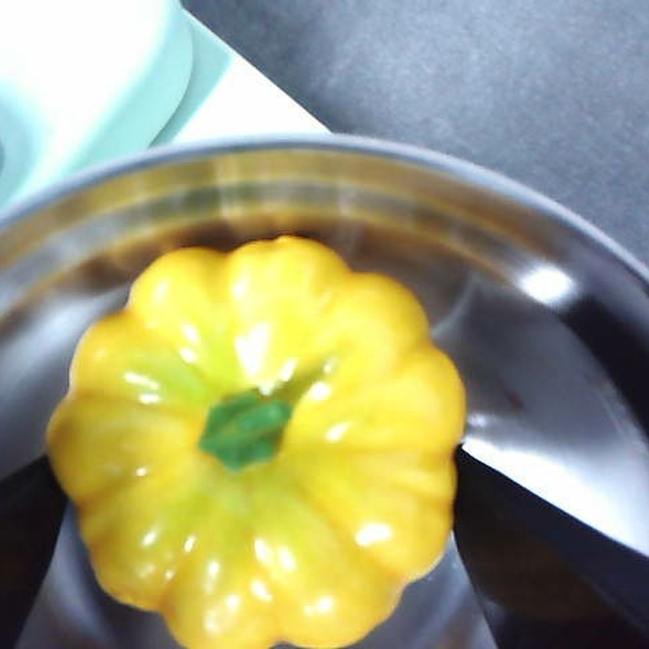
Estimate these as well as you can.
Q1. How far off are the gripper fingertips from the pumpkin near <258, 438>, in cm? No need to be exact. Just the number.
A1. 2

